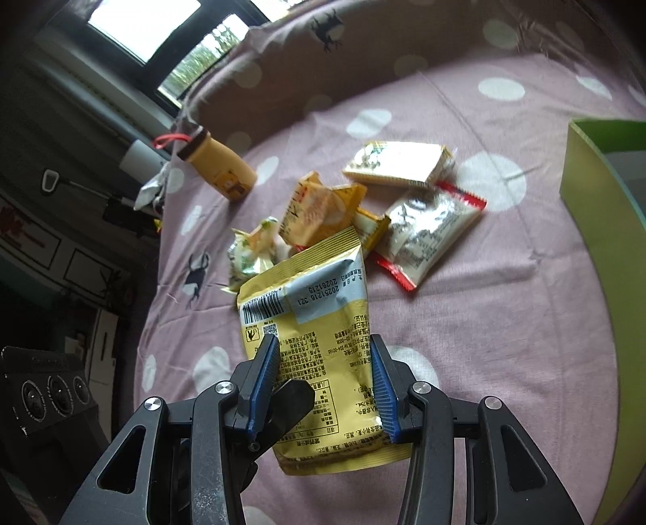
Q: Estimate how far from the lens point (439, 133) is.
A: 0.213 meters
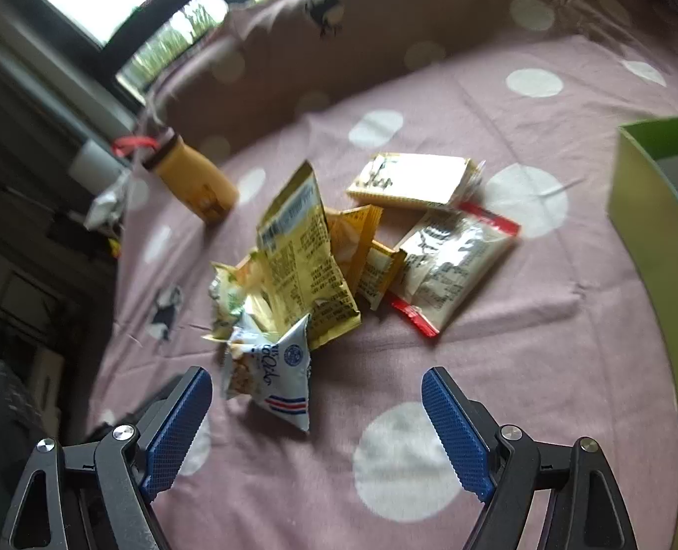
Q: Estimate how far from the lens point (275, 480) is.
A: 0.168 meters
